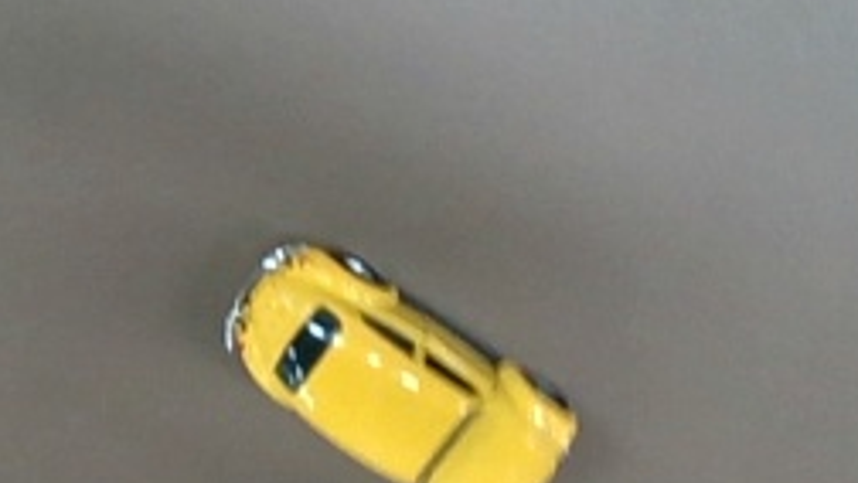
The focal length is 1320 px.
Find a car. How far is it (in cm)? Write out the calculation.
Position in the image: (396, 389)
Opposite edges: (351, 454), (441, 317)
Apparent span = sqrt((441 - 351)^2 + (454 - 317)^2) = 164 px
Real span ≈ 4.8 cm
Depth = focal length * real span / apparent span = 1320 * 4.8 / 164 = 38.6 cm
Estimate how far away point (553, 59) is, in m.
0.375
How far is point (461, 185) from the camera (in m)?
0.389
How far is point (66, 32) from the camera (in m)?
0.381
